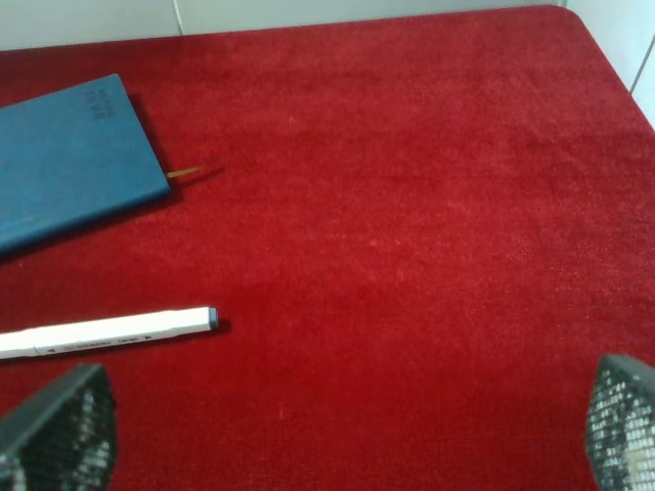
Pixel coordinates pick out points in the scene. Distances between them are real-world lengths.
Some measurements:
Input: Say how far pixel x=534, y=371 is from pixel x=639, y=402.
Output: 31.1 centimeters
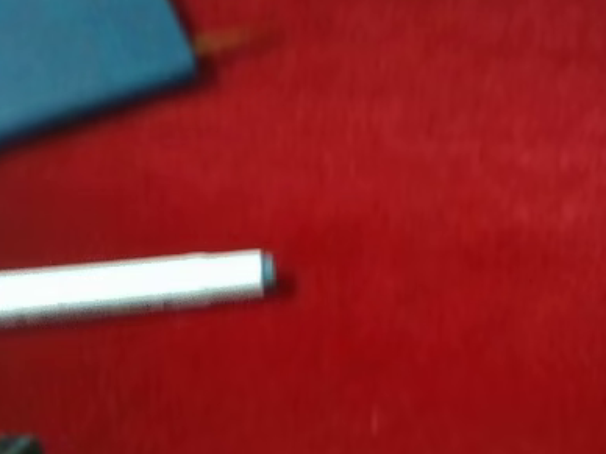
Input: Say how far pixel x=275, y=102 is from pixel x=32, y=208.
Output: 12.6 centimeters
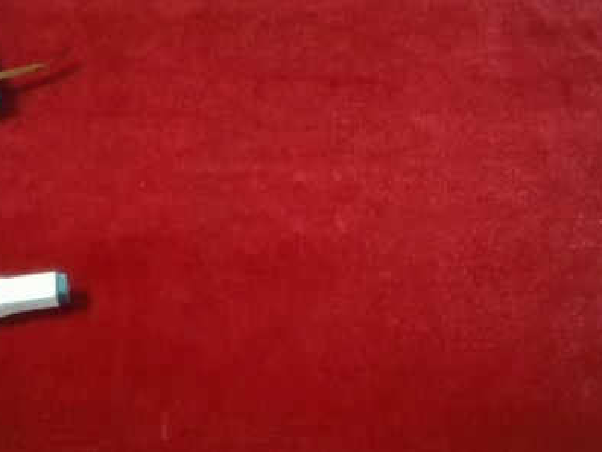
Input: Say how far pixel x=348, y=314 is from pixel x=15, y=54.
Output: 25.1 centimeters
